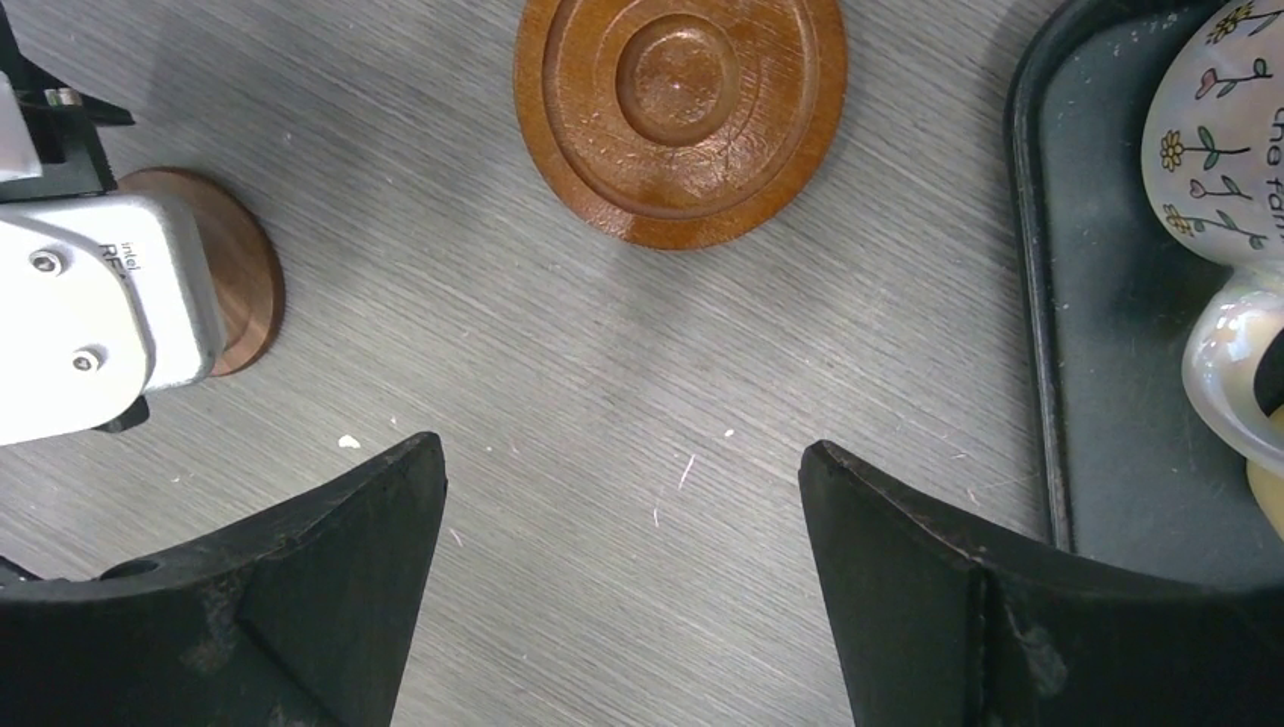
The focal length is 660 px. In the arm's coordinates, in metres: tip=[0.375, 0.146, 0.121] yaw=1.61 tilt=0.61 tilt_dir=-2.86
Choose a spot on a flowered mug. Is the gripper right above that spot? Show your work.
Flowered mug: pixel (1215, 121)
Where the gripper would land: (672, 340)
Error right in the image ≈ 0.141 m
Error up in the image ≈ 0.074 m
Image right, in the arm's axes = (cos(yaw), sin(yaw)) = (cos(1.61), sin(1.61)) = (-0.039, 0.999)
Image up, in the arm's axes = (-sin(yaw), cos(yaw)) = (-0.999, -0.039)
Move = error right × image right + error up × image up = 0.141 × (-0.039, 0.999) + 0.074 × (-0.999, -0.039) = (-0.079, 0.138) m
New position = tip + move = (0.375, 0.146) + (-0.079, 0.138) = (0.296, 0.284) m
Length of the move = √((-0.079)² + 0.138²) = 0.159 m
Lined up (within 0.02 m)? 0.159 ≥ 0.02, so no
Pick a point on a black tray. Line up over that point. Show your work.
Black tray: pixel (1153, 508)
Where the gripper would land: (672, 340)
Error right in the image ≈ 0.178 m
Error up in the image ≈ -0.056 m
Image right, in the arm's axes = (cos(yaw), sin(yaw)) = (cos(1.61), sin(1.61)) = (-0.039, 0.999)
Image up, in the arm's axes = (-sin(yaw), cos(yaw)) = (-0.999, -0.039)
Move = error right × image right + error up × image up = 0.178 × (-0.039, 0.999) + (-0.056) × (-0.999, -0.039) = (0.049, 0.180) m
New position = tip + move = (0.375, 0.146) + (0.049, 0.180) = (0.424, 0.326) m
Length of the move = √(0.049² + 0.180²) = 0.187 m
Lined up to begin with (within 0.02 m)? 0.187 ≥ 0.02, so no
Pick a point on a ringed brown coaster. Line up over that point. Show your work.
Ringed brown coaster: pixel (680, 91)
Where the gripper would land: (672, 340)
Error right in the image ≈ 0.002 m
Error up in the image ≈ 0.088 m
Image right, in the arm's axes = (cos(yaw), sin(yaw)) = (cos(1.61), sin(1.61)) = (-0.039, 0.999)
Image up, in the arm's axes = (-sin(yaw), cos(yaw)) = (-0.999, -0.039)
Move = error right × image right + error up × image up = 0.002 × (-0.039, 0.999) + 0.088 × (-0.999, -0.039) = (-0.088, -0.001) m
New position = tip + move = (0.375, 0.146) + (-0.088, -0.001) = (0.287, 0.145) m
Length of the move = √((-0.088)² + (-0.001)²) = 0.088 m
Lined up to begin with (within 0.02 m)? 0.088 ≥ 0.02, so no
